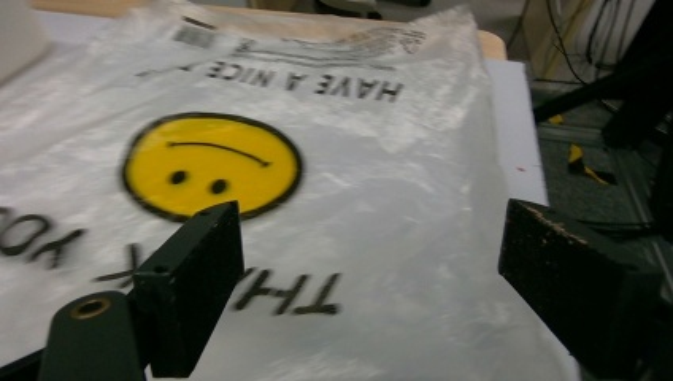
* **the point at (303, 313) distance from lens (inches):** 6.2
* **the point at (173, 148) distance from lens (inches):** 9.0
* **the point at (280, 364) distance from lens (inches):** 5.7
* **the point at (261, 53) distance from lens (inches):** 12.0
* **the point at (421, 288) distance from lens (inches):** 6.5
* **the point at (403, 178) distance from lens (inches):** 8.2
